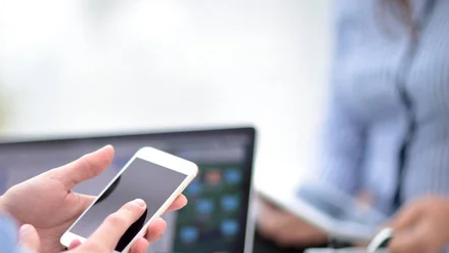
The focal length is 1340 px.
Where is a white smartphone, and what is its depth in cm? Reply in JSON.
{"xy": [133, 185], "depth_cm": 129.9}
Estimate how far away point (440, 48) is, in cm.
189.7
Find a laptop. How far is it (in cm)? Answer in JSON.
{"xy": [186, 236], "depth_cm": 149.8}
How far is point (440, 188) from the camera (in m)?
1.931
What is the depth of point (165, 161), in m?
1.320
